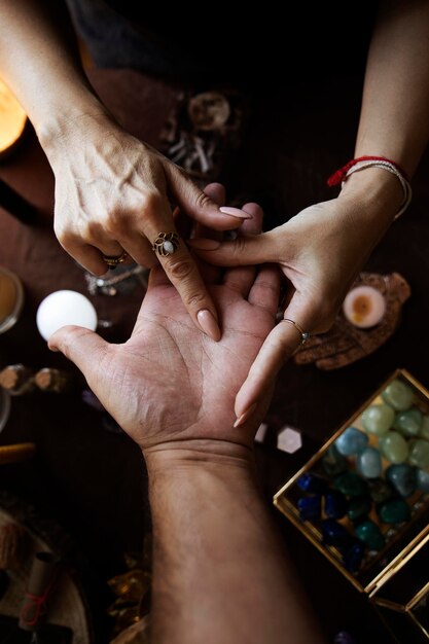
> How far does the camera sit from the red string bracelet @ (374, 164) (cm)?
46.4 cm.
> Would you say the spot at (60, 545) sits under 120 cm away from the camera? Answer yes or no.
Yes.
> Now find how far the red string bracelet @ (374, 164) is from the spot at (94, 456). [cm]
Roughly 36.1 cm in a straight line.
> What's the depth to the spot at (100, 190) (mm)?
417 mm, roughly.
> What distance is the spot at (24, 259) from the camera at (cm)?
It's 62.1 cm away.
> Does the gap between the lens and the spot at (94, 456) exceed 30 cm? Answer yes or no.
Yes.
